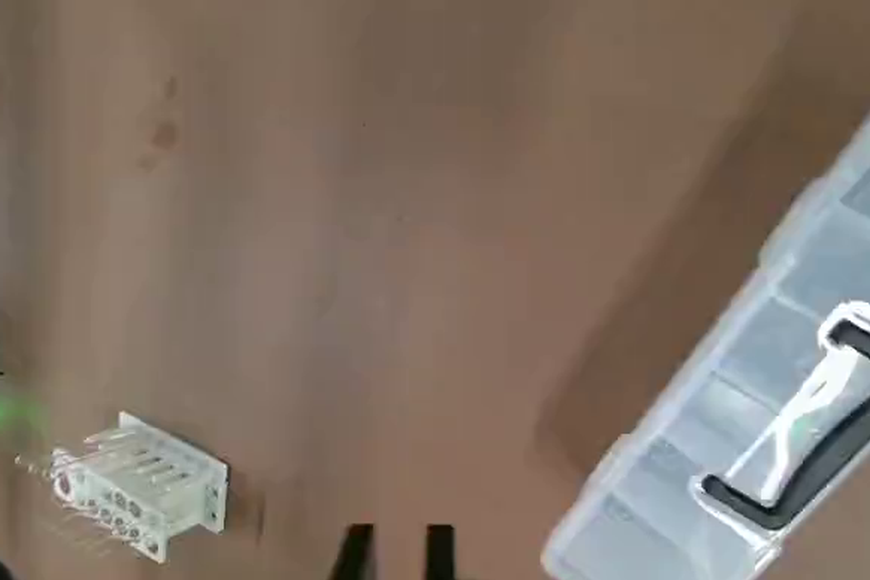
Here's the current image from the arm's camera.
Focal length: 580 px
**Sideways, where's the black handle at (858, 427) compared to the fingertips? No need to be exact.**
right by 247 mm

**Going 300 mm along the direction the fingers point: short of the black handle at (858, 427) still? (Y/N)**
N

